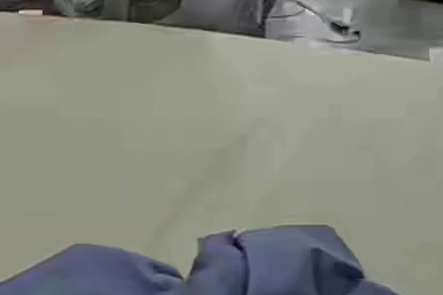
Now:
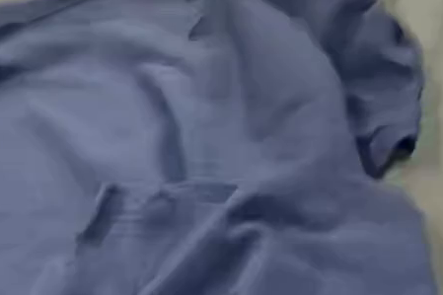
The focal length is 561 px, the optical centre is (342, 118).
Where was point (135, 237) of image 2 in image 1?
out of view
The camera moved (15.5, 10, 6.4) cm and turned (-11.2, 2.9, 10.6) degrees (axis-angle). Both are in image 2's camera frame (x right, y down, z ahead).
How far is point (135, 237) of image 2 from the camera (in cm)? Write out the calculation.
Match in image 1: out of view, so can't triangulate
Estimated depth ≈ 24.4 cm
